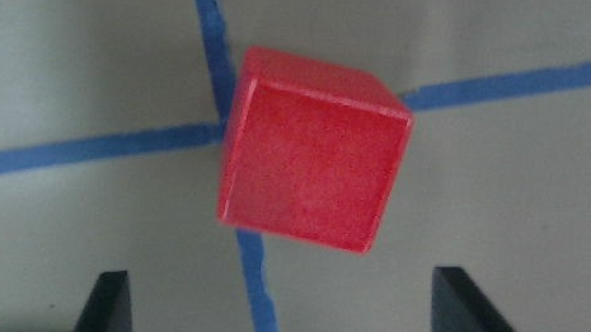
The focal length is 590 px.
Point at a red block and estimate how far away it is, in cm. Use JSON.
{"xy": [318, 134], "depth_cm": 17.1}
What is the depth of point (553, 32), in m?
0.211
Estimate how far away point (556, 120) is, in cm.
22.0
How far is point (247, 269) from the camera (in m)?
0.239
